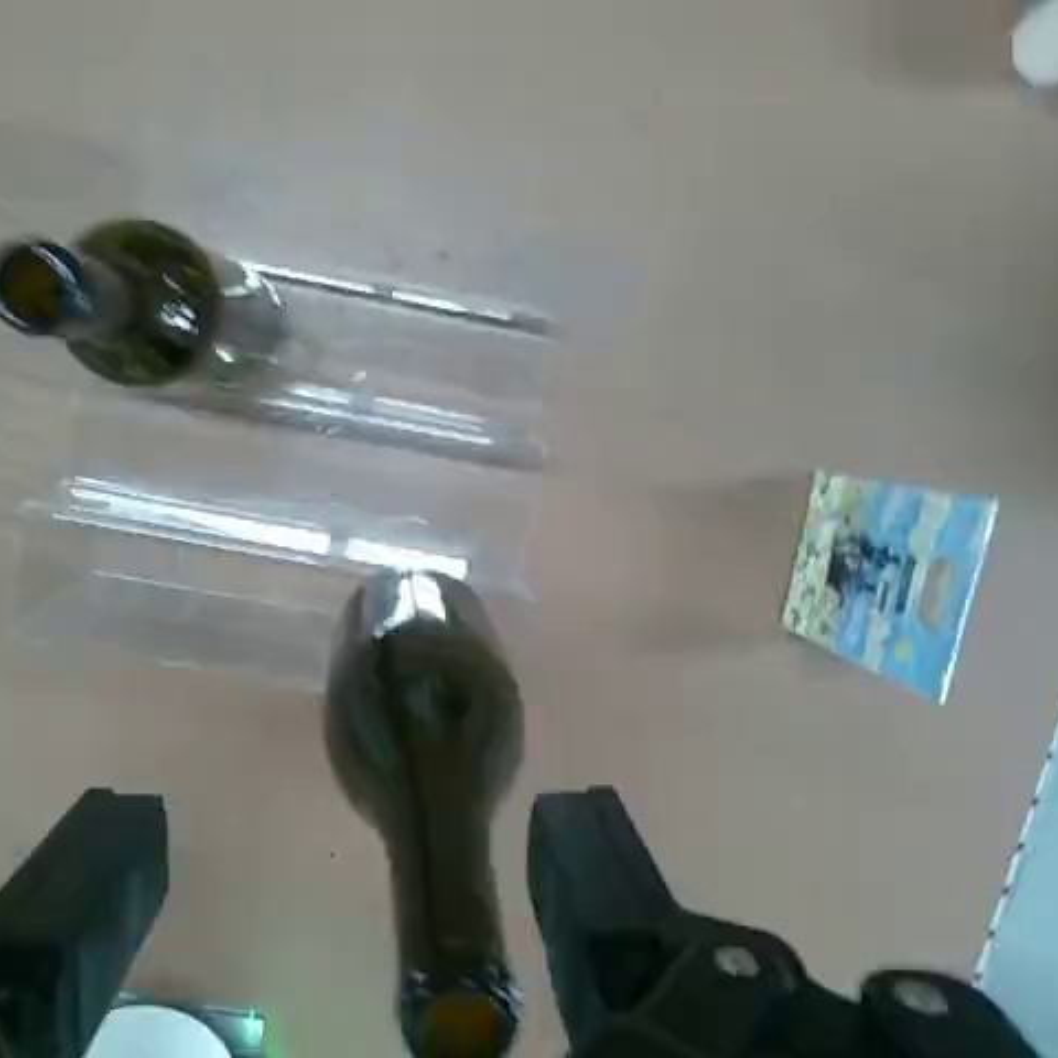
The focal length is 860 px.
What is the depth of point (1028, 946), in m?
0.70
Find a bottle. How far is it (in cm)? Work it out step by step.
Pixel: (148, 309)
Endpoints: (96, 374), (174, 230)
Apparent size = √((174 - 96)² + (374 - 230)²) = 164 px
Physical size ≈ 6.9 cm
Distance = focal length · physical size / apparent size = 860 · 6.9 / 164 = 36.2 cm
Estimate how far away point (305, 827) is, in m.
0.65
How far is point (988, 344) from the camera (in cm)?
61.1
